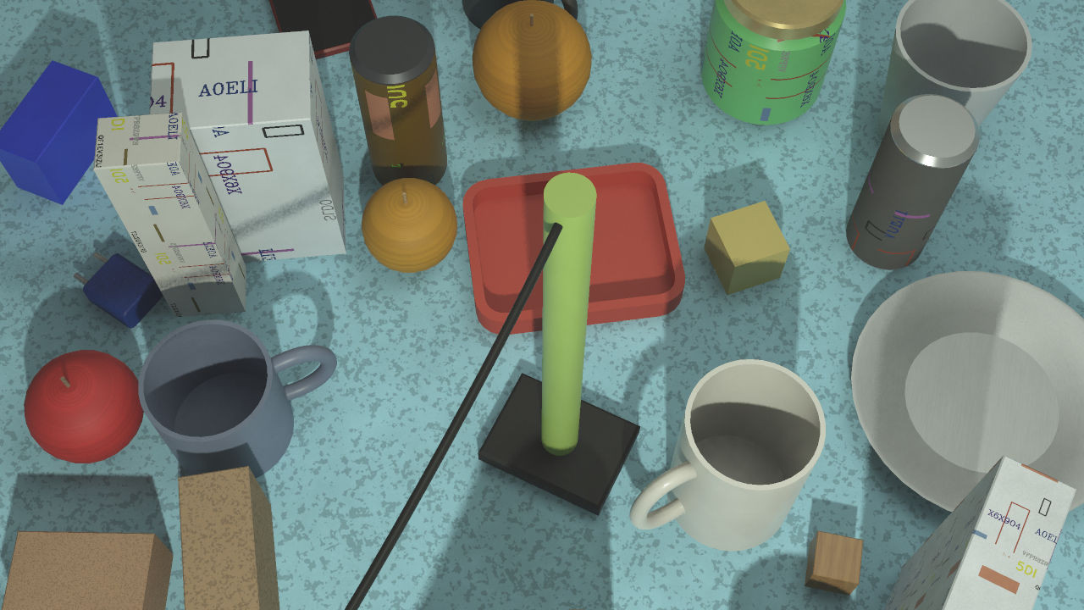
The range from the camera to the block located at (746, 247) is 0.840 meters.
The camera is separated from the mug located at (743, 444) by 0.816 meters.
The Euclidean distance from the cup located at (955, 54) to the mug located at (743, 444) measures 0.319 meters.
Between the box located at (259, 138) and the spot at pixel (706, 44), the greater distance from the camera belongs to the spot at pixel (706, 44).
